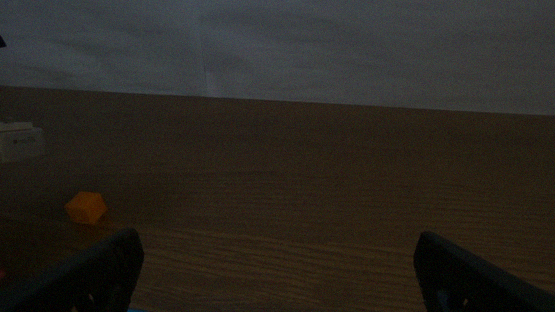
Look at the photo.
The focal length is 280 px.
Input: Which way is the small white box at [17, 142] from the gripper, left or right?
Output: Easy: left.
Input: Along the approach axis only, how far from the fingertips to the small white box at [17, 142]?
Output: I'd say 12.7 centimeters.
